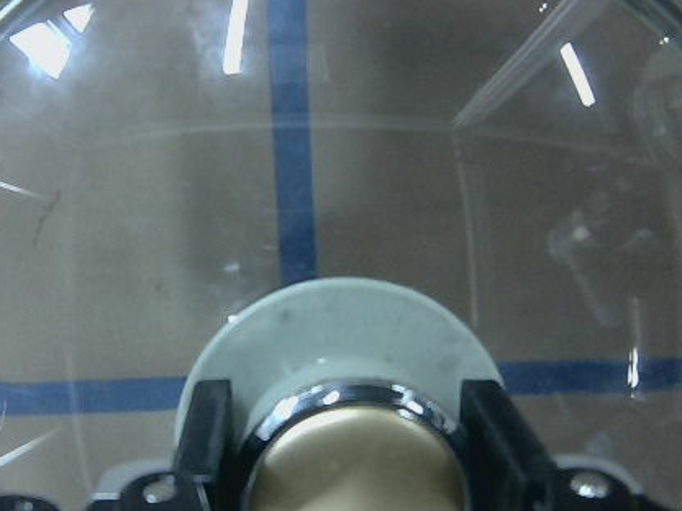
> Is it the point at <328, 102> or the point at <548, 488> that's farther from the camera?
point at <328, 102>
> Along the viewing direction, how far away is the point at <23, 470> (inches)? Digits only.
8.5
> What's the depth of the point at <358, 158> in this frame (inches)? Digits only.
8.4
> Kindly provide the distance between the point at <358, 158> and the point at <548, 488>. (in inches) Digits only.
4.7
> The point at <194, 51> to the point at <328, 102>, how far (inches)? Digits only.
1.6
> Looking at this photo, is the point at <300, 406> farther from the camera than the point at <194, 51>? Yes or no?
no
